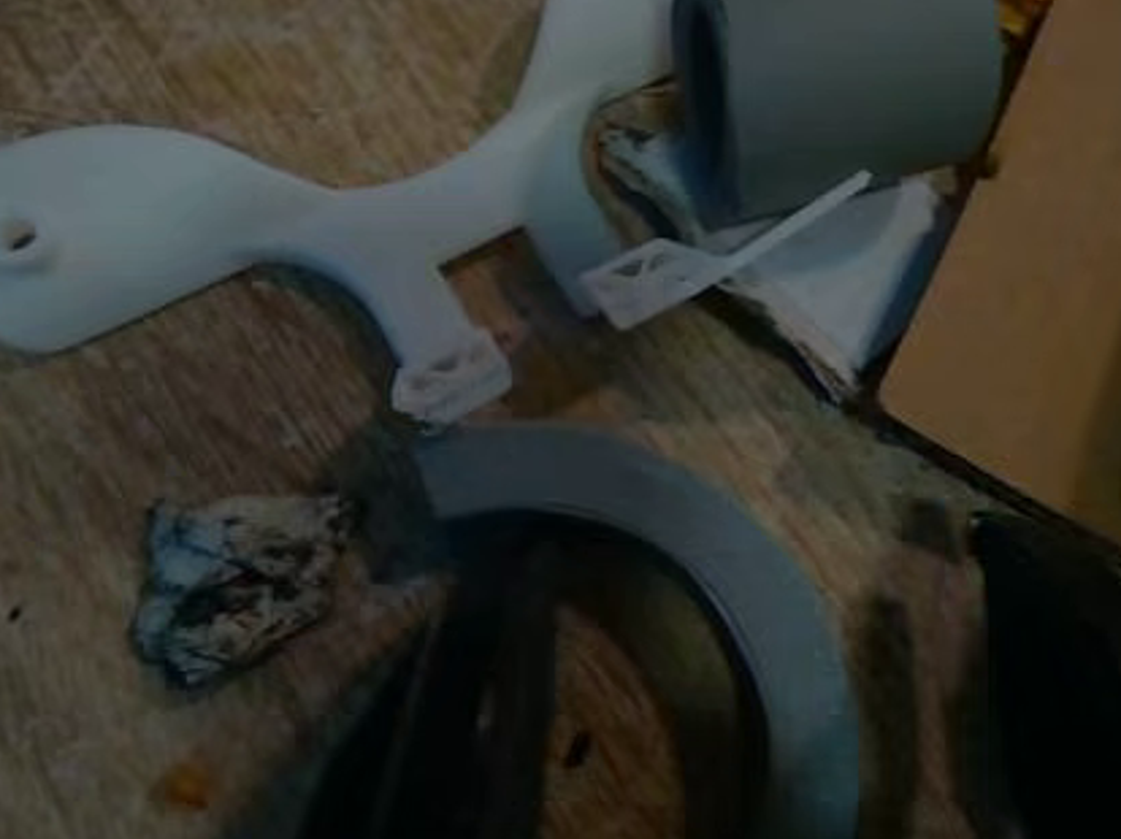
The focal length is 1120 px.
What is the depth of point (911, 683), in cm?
11.7
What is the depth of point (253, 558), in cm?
11.2
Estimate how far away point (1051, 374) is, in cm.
12.2
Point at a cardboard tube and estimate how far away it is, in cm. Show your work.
Position in the image: (838, 52)
Opposite edges: (684, 94), (996, 40)
Apparent size = √((996 - 684)² + (94 - 40)²) = 317 px
Real size ≈ 3.4 cm
Distance = focal length · real size / apparent size = 1120 · 3.4 / 317 = 12.0 cm
